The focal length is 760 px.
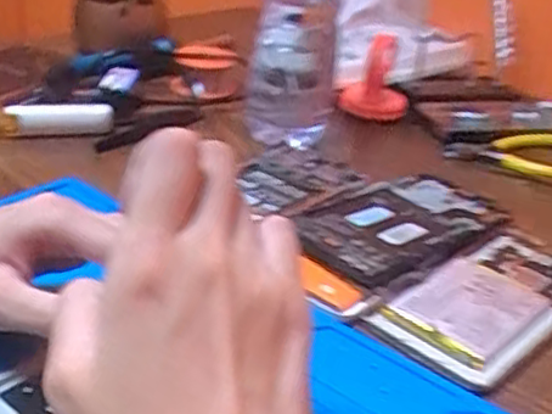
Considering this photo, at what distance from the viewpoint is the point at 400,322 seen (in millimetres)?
378

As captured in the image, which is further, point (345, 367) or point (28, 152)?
point (28, 152)

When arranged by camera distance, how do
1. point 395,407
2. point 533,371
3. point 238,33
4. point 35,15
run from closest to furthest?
point 395,407 → point 533,371 → point 238,33 → point 35,15

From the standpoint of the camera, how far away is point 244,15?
75.0cm

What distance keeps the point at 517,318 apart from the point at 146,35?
0.449 m

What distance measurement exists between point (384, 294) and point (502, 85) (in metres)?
0.384

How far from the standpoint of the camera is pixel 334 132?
24.54 inches

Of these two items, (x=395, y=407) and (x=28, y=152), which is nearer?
(x=395, y=407)

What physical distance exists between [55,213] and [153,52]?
15.70 inches

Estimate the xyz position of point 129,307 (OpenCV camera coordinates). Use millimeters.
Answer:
(-43, 29, 221)

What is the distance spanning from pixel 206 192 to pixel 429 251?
0.218 meters

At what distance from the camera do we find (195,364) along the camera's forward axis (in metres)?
0.215

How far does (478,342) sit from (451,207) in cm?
13.4

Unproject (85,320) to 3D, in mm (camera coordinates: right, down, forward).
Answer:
(-57, 34, 229)

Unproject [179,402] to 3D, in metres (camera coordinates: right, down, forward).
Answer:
(-0.027, 0.055, 0.212)

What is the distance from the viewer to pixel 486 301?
1.318ft

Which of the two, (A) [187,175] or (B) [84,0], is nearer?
(A) [187,175]

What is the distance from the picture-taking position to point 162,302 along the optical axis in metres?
0.216

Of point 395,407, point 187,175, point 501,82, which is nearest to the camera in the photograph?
point 187,175

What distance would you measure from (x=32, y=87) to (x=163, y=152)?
0.395 m

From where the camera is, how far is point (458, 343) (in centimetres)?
36.7

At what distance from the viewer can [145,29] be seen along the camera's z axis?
71.4 centimetres

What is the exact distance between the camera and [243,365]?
0.219 meters
